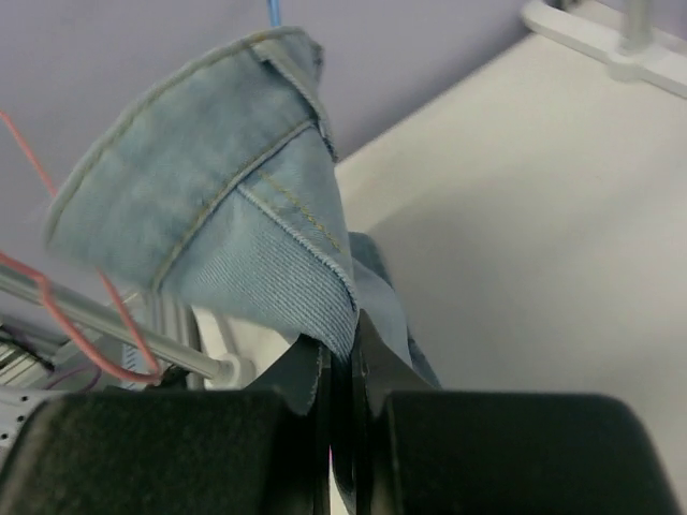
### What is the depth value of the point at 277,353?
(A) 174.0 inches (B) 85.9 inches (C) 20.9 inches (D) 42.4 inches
C

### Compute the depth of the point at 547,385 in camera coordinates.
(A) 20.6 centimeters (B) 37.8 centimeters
B

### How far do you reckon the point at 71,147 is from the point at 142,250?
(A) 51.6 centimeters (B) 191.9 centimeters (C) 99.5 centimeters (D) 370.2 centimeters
A

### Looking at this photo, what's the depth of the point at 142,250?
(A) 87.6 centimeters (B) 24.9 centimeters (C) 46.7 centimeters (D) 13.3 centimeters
D

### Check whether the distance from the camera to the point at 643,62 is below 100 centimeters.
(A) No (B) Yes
B

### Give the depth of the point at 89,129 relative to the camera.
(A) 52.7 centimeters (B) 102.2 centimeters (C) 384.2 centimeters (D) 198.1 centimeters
A

